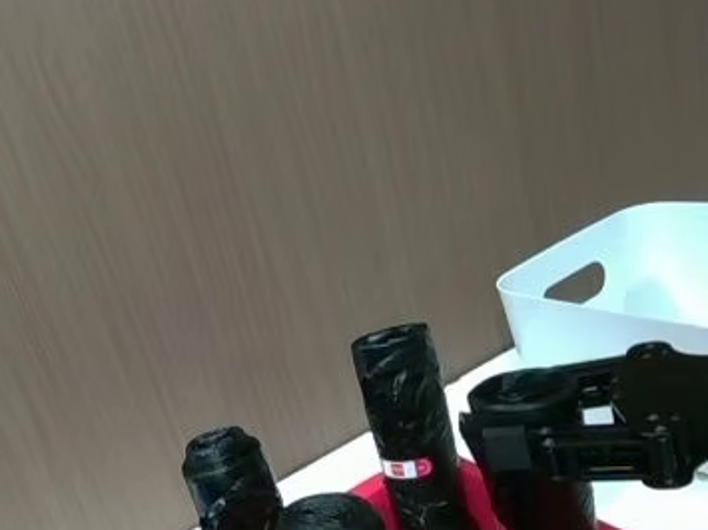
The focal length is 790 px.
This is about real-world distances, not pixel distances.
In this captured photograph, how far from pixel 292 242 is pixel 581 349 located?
0.735ft

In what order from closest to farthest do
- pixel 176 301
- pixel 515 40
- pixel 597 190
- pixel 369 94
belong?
pixel 176 301
pixel 369 94
pixel 515 40
pixel 597 190

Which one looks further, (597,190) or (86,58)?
(597,190)

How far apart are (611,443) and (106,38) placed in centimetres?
39.9

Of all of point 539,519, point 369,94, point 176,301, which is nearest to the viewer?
point 539,519

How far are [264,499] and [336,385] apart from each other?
10.90 inches

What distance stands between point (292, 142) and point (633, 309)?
33.0cm

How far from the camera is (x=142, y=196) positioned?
544 mm

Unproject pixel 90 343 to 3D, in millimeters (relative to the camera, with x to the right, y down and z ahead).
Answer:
(-186, 55, 535)

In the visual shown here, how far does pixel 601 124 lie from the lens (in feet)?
2.58

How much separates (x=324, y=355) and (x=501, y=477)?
11.80 inches

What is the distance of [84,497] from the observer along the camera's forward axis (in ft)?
1.78

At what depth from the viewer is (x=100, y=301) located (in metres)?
0.54

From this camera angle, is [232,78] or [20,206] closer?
[20,206]

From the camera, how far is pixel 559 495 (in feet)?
1.19

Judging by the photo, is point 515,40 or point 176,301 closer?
point 176,301

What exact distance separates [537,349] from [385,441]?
0.644 ft

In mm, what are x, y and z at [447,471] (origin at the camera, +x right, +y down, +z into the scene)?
(53, 118, 452)

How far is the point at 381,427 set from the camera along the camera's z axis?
17.37 inches

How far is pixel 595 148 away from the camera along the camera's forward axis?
78.7 centimetres

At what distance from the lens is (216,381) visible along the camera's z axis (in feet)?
1.95

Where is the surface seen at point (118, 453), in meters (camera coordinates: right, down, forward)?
(-0.173, 0.139, 0.556)

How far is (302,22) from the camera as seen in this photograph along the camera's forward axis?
1.959 ft
